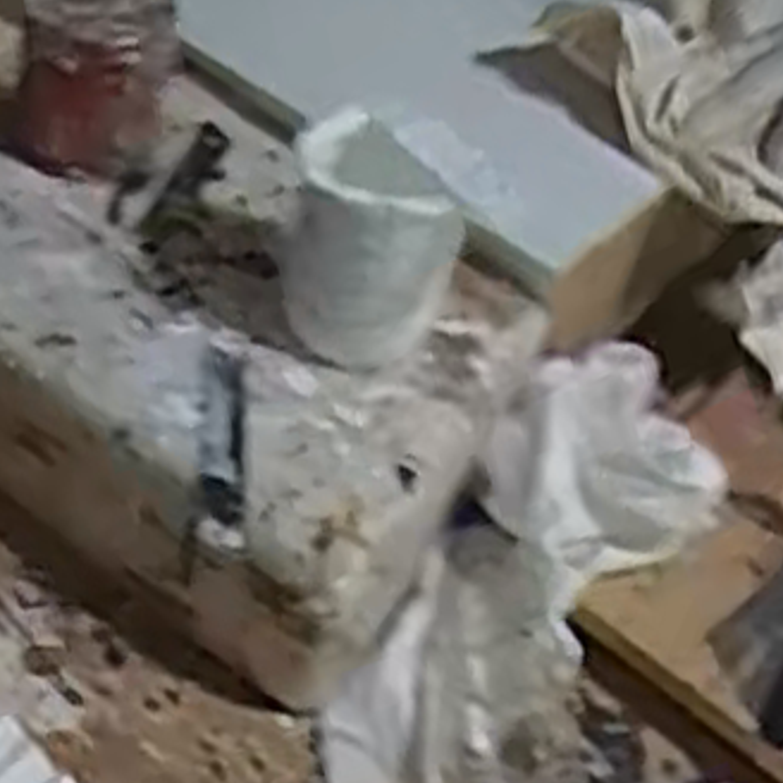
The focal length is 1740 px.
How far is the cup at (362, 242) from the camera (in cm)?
66.9
